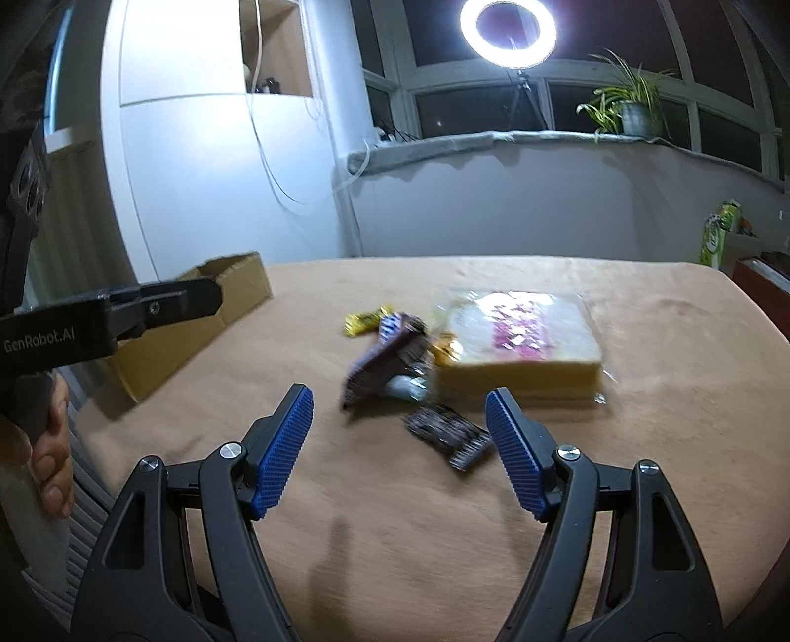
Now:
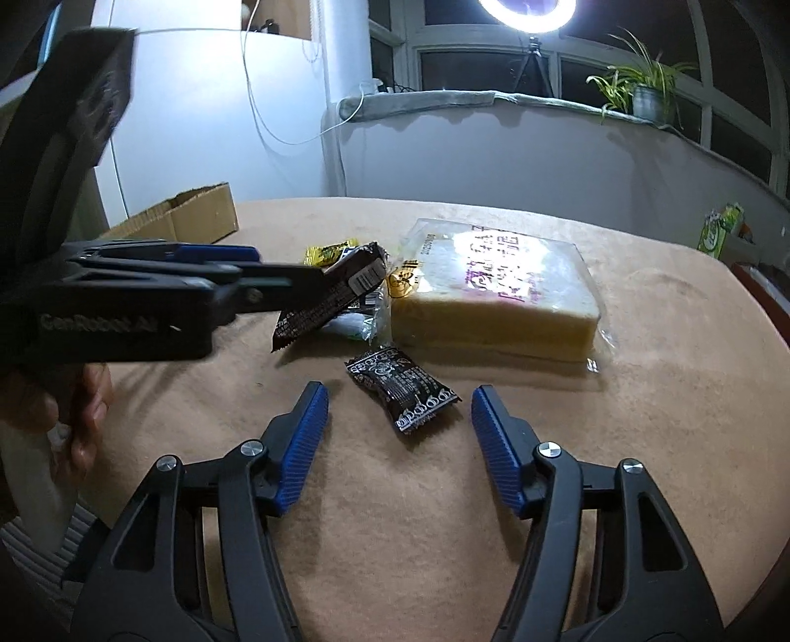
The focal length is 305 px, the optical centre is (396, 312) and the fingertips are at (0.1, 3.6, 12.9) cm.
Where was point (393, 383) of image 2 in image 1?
[444, 432]
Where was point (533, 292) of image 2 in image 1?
[547, 347]
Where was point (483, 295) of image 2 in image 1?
[508, 355]
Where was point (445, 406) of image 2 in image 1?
[487, 445]
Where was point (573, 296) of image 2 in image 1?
[581, 344]
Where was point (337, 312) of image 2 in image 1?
[390, 378]
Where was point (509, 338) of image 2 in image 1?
[531, 385]
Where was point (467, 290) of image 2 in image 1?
[495, 352]
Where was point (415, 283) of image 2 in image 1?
[453, 350]
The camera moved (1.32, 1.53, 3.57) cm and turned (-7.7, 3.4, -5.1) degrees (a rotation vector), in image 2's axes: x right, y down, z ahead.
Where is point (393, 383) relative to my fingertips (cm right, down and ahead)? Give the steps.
In image 1: (444, 432)
Lens distortion: too large to triangulate
Estimated depth ~ 12.5 cm
Right of the camera = (x - centre x) * depth / focal length = (393 - 396) * 12.5 / 305 = -0.1 cm
Down from the camera = (y - centre y) * depth / focal length = (383 - 312) * 12.5 / 305 = 2.9 cm
Offset = (right, down, depth) - fingertips = (-0.1, 2.9, 12.5) - (0.1, 3.6, 12.9) = (-0.2, -0.7, -0.4) cm
Between the fingers? yes
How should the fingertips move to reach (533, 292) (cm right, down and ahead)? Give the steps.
In image 1: (547, 347)
Lens distortion: too large to triangulate
Estimated depth ~ 13.3 cm
Right of the camera ~ 6.4 cm
Down from the camera ~ -1.0 cm
Offset = (right, down, depth) - fingertips = (6.4, -1.0, 13.3) - (0.1, 3.6, 12.9) = (6.3, -4.6, 0.4) cm
Between the fingers? no
